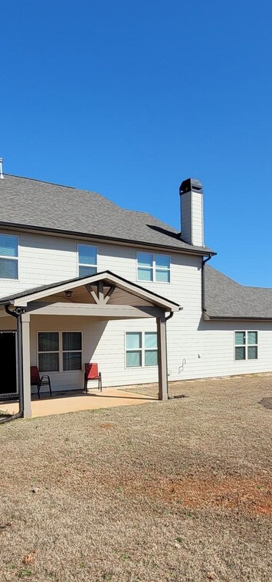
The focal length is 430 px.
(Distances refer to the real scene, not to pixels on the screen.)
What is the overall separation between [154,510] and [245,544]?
121cm

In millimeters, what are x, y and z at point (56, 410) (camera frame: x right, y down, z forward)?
(-2211, 3341, 11456)

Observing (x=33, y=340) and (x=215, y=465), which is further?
(x=33, y=340)

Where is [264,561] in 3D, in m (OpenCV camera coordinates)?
(1.19, 2.51, 3.66)

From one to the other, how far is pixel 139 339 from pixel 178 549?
1282cm

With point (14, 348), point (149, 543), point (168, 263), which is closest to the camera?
point (149, 543)

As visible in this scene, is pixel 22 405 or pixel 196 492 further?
pixel 22 405

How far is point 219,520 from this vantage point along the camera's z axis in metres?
4.56

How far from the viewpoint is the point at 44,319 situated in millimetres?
14143

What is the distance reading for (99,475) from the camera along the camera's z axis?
20.0ft

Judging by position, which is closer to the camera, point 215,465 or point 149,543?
point 149,543

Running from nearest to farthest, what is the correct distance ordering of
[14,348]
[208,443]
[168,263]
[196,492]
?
[196,492] < [208,443] < [14,348] < [168,263]

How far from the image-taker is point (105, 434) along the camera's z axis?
8.65 m

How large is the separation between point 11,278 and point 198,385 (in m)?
8.20

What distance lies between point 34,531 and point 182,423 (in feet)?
19.2

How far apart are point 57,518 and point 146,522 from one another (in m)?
1.04

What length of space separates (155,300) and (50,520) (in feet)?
29.9

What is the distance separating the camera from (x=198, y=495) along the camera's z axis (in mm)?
5300

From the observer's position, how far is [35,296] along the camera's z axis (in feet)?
34.9

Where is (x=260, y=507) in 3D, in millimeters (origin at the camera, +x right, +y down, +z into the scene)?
(1514, 2635, 4892)

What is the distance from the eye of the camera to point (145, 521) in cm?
453

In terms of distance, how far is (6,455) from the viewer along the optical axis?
23.9ft

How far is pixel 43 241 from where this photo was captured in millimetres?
14217
